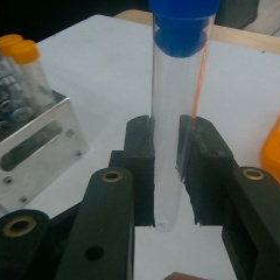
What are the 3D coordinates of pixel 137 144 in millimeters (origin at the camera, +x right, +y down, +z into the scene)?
(-1, 1, 86)

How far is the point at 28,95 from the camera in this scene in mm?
237

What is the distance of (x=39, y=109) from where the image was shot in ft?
0.76

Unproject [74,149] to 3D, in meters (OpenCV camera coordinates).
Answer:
(-0.069, 0.011, 0.271)

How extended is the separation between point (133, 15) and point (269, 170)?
0.55 meters

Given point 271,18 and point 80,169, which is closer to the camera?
point 80,169

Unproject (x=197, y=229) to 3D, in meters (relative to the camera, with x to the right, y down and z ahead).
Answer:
(0.048, 0.074, 0.207)

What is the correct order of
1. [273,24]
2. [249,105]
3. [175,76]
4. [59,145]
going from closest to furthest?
[175,76]
[59,145]
[249,105]
[273,24]

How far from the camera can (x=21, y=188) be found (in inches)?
9.35

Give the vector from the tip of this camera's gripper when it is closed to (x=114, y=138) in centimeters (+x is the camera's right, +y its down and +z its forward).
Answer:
(-4.2, -1.1, 18.5)

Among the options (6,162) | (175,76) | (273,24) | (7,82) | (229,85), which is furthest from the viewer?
(273,24)

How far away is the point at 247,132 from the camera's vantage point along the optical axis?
27.4 centimetres

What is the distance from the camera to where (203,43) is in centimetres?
6.0

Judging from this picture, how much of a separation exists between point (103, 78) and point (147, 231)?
0.841 feet

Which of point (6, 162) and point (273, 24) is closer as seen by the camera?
point (6, 162)

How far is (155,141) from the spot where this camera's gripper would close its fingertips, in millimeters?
29

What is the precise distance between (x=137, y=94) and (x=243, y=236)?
298 millimetres

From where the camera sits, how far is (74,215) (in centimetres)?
7.2

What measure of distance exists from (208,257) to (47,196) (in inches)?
6.30

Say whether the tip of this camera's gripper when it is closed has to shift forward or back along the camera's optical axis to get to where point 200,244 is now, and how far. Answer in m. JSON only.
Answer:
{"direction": "forward", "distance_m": 0.086}

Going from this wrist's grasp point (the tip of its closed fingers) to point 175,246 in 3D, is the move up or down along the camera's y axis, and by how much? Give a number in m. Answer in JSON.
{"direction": "down", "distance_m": 0.076}

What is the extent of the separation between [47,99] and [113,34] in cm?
32.1

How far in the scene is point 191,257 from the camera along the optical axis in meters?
0.19

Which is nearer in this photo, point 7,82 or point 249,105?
point 7,82

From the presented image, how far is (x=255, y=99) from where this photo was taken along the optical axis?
31.0 cm

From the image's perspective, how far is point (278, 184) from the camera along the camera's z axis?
0.07m

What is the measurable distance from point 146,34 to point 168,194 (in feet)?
1.47
